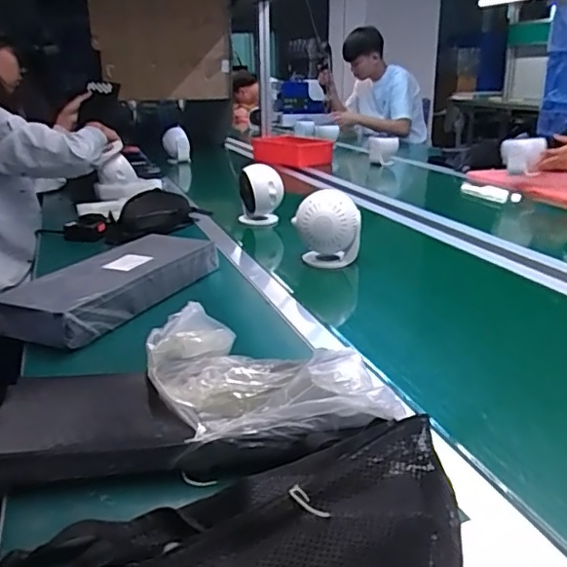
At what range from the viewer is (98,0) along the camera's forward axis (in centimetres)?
227.2

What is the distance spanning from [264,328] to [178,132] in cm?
154.7

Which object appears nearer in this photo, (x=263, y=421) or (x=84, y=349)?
(x=263, y=421)

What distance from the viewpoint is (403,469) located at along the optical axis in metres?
0.401

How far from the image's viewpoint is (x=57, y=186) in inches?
68.63

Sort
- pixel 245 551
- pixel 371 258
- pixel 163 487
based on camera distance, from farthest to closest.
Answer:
pixel 371 258
pixel 163 487
pixel 245 551

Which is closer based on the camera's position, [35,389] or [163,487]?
[163,487]

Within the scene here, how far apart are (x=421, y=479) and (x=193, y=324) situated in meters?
0.318

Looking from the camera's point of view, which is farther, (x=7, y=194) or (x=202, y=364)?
(x=7, y=194)

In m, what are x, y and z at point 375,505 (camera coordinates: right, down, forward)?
(0.062, 0.148, 0.383)

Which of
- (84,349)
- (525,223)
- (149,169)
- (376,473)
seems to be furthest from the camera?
(149,169)

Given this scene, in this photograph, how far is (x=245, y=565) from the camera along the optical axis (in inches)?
13.67

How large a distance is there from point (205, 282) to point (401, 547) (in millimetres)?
681

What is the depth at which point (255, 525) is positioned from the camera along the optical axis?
364 mm

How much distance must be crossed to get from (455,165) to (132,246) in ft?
4.640

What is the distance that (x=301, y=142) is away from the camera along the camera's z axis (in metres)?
2.137

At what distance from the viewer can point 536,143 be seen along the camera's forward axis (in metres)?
1.620

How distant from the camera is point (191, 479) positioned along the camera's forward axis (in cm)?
49.2

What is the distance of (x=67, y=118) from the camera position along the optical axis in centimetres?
179.8

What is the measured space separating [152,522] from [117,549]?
0.028 meters

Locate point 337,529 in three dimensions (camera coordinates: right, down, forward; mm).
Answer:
(35, 159, 369)

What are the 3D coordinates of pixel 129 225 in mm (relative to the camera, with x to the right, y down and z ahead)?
(-338, -127, 1251)

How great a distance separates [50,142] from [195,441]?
111.2cm
